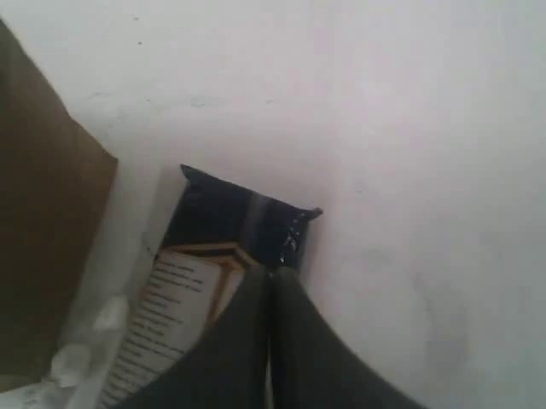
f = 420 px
What's the depth to the spot at pixel 134,194?
A) 476 millimeters
B) 285 millimeters
=> B
Any idea how far the spot at pixel 134,194 is from the spot at pixel 412,183?
A) 113 millimeters
B) 66 millimeters
C) 196 millimeters
D) 338 millimeters
=> C
Check: the spot at pixel 494,129 nearer than 180 millimeters to camera?
A) No
B) Yes
=> A
Of the spot at pixel 403,157 and the spot at pixel 49,154, which lies nearer to the camera?
A) the spot at pixel 403,157
B) the spot at pixel 49,154
=> B
What distance separates the spot at pixel 528,338 from the camera?
A) 109 millimeters
B) 173 millimeters
C) 437 millimeters
D) 275 millimeters
=> D
Distance of the spot at pixel 497,90 from the lens?
A) 139 millimeters
B) 216 millimeters
C) 335 millimeters
D) 89 millimeters
=> C
From this vantage point, how far off is the spot at pixel 412,183?
A) 305 millimeters
B) 142 millimeters
C) 66 millimeters
=> A
